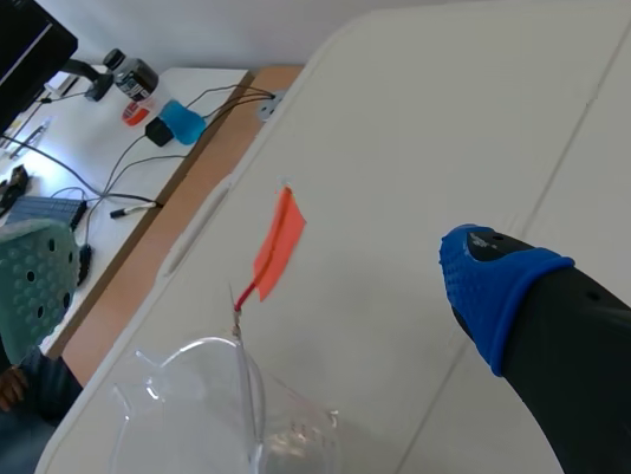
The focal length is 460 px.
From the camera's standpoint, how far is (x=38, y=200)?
3.988ft

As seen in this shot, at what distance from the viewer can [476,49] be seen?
359 millimetres

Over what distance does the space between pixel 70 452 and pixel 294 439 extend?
0.226 meters

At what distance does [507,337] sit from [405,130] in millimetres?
282

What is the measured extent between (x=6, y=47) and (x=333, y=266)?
1.195 metres

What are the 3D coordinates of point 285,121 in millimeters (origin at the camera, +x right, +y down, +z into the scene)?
(-29, -110, 439)

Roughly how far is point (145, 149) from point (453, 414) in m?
0.982

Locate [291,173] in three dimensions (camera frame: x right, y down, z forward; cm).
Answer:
(-2.1, -5.5, 39.8)

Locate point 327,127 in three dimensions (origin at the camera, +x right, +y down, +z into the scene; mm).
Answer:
(11, -96, 404)

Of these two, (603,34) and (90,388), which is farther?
(90,388)

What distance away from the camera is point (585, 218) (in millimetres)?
256

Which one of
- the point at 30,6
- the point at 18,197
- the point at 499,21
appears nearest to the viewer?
the point at 499,21

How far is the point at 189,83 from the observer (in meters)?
1.103

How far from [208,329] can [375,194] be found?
6.46 inches

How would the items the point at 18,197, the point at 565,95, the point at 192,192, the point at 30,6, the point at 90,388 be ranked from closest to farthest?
the point at 565,95, the point at 90,388, the point at 192,192, the point at 30,6, the point at 18,197

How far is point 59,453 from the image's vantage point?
14.70 inches

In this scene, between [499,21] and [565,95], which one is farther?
[499,21]

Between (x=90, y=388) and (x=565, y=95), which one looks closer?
(x=565, y=95)

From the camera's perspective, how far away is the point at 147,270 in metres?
0.840

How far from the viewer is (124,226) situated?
0.933m

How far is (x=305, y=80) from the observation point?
45.2 cm

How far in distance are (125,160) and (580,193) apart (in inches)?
40.47

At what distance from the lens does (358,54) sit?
0.434 m
